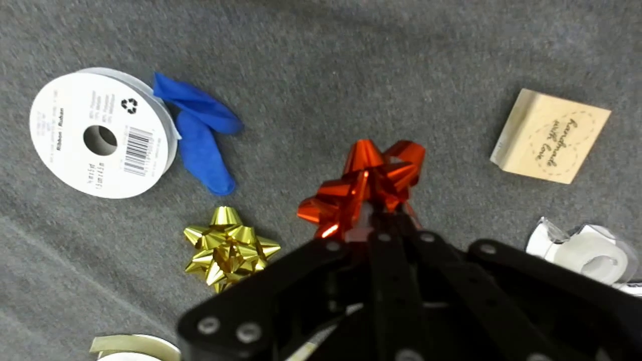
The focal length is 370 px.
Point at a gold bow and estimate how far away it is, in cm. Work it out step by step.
Location: (228, 250)
Edge pixels: (203, 275), (244, 225)
Size in the image = sqrt((244 - 203)^2 + (275 - 225)^2) = 65 px
Physical size ≈ 4.8 cm
Depth = focal length * physical size / size in the image = 370 * 4.8 / 65 = 27.3 cm
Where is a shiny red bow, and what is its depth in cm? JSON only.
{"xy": [359, 188], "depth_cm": 15.7}
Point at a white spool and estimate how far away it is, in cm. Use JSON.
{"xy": [65, 125], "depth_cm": 22.2}
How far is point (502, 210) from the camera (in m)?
0.281
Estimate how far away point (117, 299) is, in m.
0.304
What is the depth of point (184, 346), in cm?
7.9
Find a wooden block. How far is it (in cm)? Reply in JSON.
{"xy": [562, 137], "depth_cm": 23.1}
